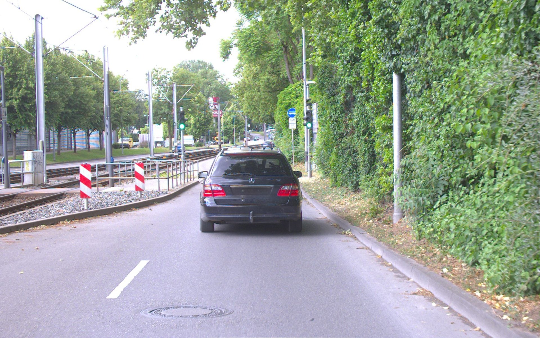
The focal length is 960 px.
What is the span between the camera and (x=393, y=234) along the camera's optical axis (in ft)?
48.7

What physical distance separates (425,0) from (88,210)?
35.3ft

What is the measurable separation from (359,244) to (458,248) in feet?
11.6

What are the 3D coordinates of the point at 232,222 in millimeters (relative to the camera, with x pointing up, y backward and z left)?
(-941, -15972, 596)

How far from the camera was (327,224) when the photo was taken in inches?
750

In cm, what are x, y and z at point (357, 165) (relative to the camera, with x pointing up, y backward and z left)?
(1, -2561, -237)

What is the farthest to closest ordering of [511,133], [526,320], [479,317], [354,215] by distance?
[354,215], [479,317], [526,320], [511,133]

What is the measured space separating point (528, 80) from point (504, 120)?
1.36 feet

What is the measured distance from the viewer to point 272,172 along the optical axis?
54.1ft

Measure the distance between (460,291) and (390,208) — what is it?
27.1ft

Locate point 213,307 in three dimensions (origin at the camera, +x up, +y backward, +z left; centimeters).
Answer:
(-135, -928, 53)

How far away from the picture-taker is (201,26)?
89.5ft

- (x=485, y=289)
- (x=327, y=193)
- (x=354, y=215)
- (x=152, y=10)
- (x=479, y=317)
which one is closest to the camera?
(x=479, y=317)

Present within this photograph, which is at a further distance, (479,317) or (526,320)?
(479,317)

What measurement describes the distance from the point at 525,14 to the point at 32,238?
35.2 feet

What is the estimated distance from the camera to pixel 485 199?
35.4 ft

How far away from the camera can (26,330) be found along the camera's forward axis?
26.4ft

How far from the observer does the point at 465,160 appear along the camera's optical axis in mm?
12398

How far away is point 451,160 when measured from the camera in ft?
41.5

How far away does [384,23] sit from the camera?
1515cm

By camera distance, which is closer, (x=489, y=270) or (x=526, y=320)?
(x=526, y=320)

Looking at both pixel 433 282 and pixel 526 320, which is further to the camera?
pixel 433 282

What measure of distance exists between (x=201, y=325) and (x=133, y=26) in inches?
791
